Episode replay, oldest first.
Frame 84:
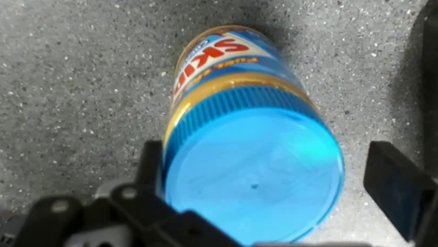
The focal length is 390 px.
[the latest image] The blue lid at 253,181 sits 152 millimeters from the camera.
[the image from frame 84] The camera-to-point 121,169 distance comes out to 299 millimeters.
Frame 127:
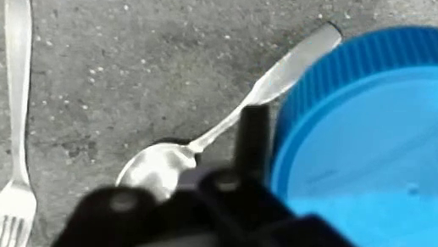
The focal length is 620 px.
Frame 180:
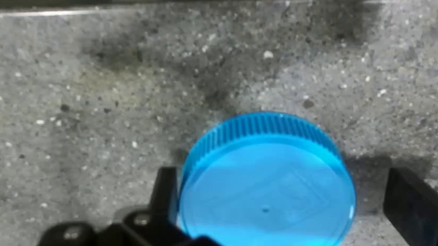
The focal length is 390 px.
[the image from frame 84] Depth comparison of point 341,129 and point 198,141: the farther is point 341,129.
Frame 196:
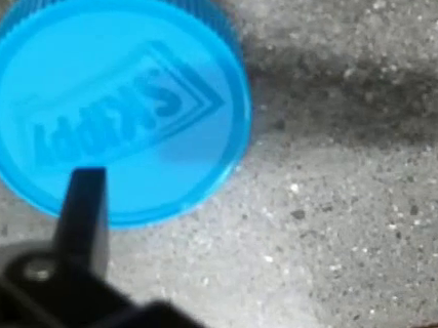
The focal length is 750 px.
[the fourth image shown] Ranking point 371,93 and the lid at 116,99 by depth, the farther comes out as point 371,93.
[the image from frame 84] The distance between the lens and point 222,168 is 148 millimeters.
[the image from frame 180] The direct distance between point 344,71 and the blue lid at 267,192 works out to 55 millimeters.
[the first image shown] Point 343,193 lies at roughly 321 millimeters from the camera.
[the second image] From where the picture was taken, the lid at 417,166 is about 141 millimeters away.
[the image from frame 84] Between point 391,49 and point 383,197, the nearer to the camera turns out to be point 383,197.
